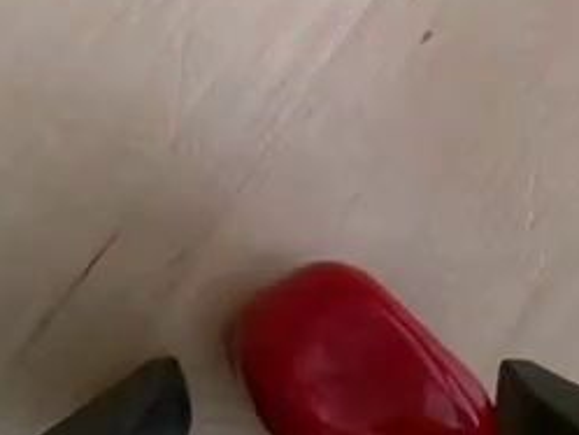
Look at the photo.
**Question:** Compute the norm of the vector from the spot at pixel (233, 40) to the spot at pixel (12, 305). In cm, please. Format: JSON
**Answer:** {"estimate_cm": 4.8}

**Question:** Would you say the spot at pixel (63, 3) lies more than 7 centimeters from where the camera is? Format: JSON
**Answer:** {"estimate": true}

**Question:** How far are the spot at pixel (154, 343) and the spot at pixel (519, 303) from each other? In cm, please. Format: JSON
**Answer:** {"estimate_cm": 5.7}

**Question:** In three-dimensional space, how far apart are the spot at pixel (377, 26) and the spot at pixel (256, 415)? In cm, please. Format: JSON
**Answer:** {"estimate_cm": 6.0}

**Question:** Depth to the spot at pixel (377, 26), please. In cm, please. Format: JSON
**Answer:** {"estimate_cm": 11.4}

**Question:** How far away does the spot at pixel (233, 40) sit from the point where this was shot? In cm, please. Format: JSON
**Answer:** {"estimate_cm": 11.0}

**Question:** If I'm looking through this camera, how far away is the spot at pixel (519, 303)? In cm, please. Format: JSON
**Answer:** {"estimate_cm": 12.0}

